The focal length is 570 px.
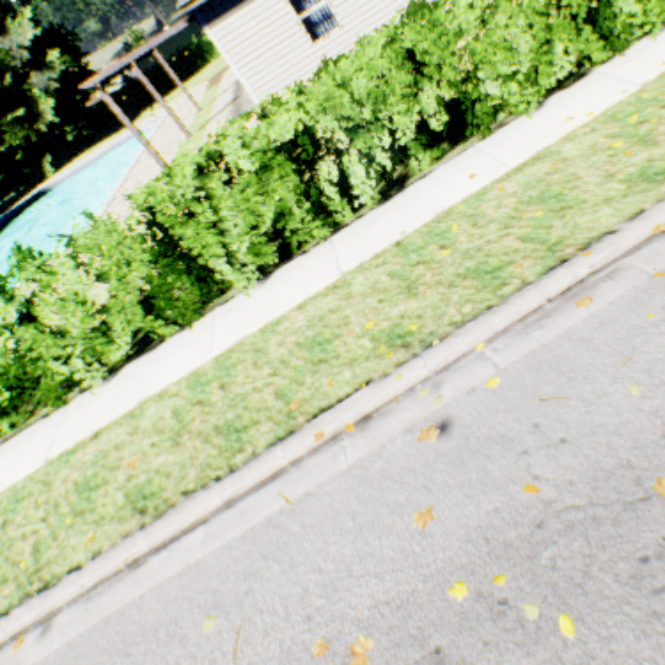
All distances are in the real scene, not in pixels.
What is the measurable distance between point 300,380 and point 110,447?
2.44m

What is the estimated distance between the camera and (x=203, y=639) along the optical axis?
4240 millimetres

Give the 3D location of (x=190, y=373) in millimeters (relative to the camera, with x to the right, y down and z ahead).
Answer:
(-1545, 395, 6804)

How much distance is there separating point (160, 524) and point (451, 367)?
8.87 ft

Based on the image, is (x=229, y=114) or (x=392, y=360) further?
(x=229, y=114)

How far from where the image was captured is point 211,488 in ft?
16.7

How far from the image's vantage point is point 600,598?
2870mm

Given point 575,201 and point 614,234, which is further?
point 575,201

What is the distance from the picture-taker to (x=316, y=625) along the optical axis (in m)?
3.77

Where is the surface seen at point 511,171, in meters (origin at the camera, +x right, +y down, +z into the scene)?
(1.99, -1.79, 5.91)

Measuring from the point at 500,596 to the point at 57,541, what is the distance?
4.33 metres

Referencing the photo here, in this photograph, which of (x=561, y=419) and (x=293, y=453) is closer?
(x=561, y=419)

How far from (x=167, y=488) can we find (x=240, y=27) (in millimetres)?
12484

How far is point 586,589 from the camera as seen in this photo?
116 inches

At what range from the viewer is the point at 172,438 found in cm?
602

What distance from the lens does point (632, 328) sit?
12.3ft

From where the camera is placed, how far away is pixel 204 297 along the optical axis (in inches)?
305

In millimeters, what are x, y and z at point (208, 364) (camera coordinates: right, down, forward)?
(-1339, 297, 6712)

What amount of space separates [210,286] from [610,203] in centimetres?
531

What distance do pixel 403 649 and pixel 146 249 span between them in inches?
211

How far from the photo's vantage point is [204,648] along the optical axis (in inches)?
165

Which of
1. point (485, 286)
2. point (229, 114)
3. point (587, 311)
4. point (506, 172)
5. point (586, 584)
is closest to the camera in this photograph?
point (586, 584)

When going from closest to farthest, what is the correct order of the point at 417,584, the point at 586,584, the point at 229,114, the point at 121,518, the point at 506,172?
the point at 586,584 < the point at 417,584 < the point at 121,518 < the point at 506,172 < the point at 229,114
